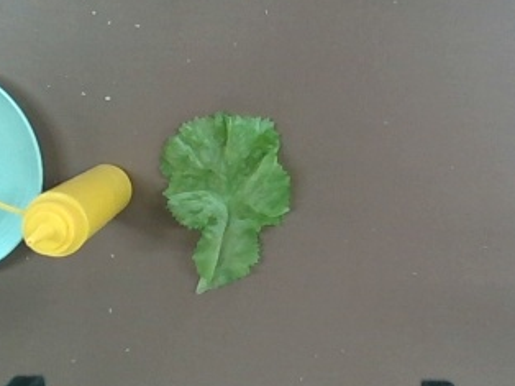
For my lab report, what is the width of the lettuce leaf seen at x=228, y=189?
11.0 centimeters
